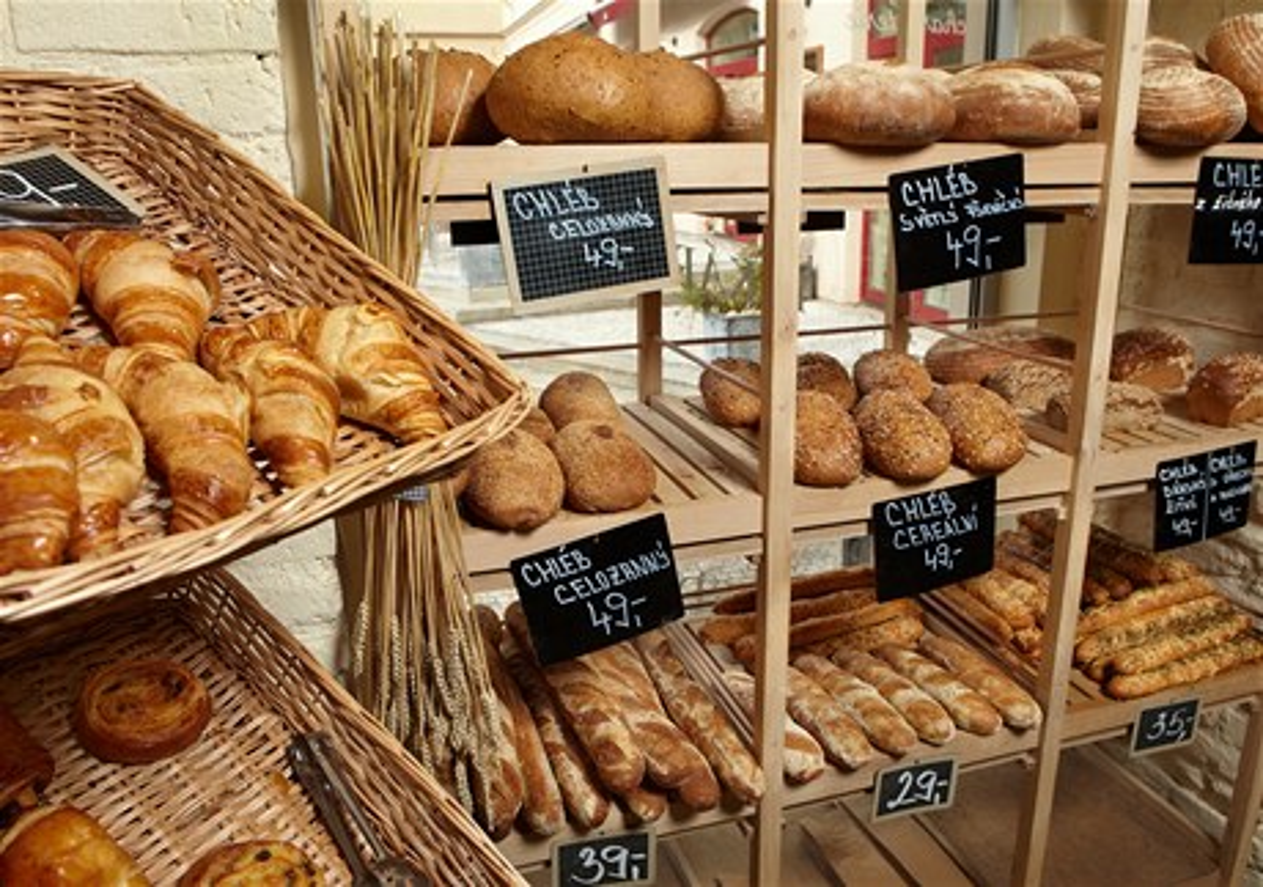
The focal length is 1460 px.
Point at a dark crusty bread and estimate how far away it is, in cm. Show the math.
Pixel: (901, 438)
Endpoints: (860, 399), (940, 473)
Apparent size = sqrt((940 - 860)**2 + (473 - 399)**2) = 109 px
Real size ~ 14.2 cm
Depth = focal length * real size / apparent size = 1460 * 14.2 / 109 = 190.2 cm
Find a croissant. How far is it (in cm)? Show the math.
Pixel: (366, 363)
Endpoints: (289, 308), (446, 427)
Apparent size = sqrt((446 - 289)**2 + (427 - 308)**2) = 197 px
Real size ~ 16.3 cm
Depth = focal length * real size / apparent size = 1460 * 16.3 / 197 = 120.8 cm
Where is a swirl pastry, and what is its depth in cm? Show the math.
Pixel: (141, 709)
Endpoints: (72, 720), (210, 701)
Apparent size = sqrt((210 - 72)**2 + (720 - 701)**2) = 139 px
Real size ~ 12.7 cm
Depth = focal length * real size / apparent size = 1460 * 12.7 / 139 = 133.4 cm
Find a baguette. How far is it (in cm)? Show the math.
Pixel: (558, 740)
Endpoints: (506, 632), (599, 825)
Apparent size = sqrt((599 - 506)**2 + (825 - 632)**2) = 214 px
Real size ~ 27.7 cm
Depth = focal length * real size / apparent size = 1460 * 27.7 / 214 = 189.0 cm
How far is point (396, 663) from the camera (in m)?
1.592
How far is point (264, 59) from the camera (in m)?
1.625
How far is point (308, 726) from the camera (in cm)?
138.2
